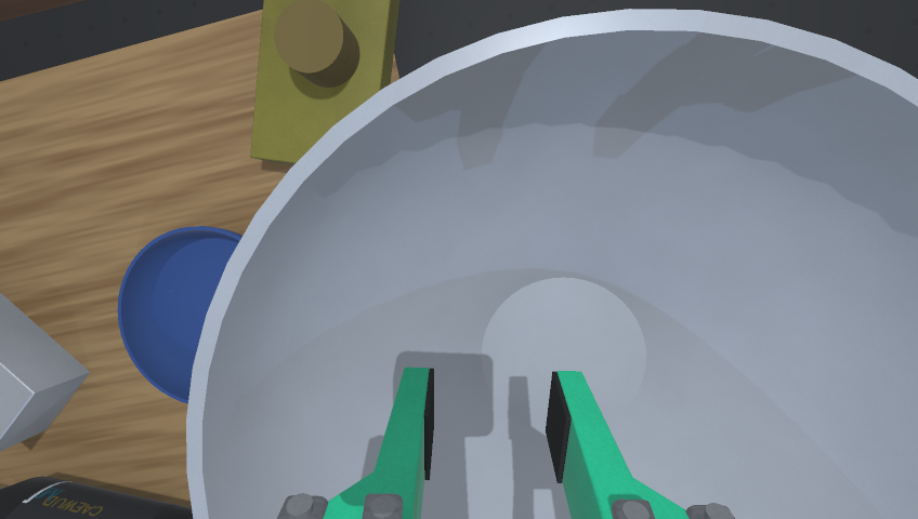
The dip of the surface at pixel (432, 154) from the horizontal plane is 64 degrees.
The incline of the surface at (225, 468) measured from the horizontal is 84 degrees.
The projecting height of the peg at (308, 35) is 23 mm.
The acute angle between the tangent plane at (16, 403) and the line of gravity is 89 degrees.
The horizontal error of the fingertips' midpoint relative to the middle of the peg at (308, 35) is 152 mm.
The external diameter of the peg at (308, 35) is 31 mm.
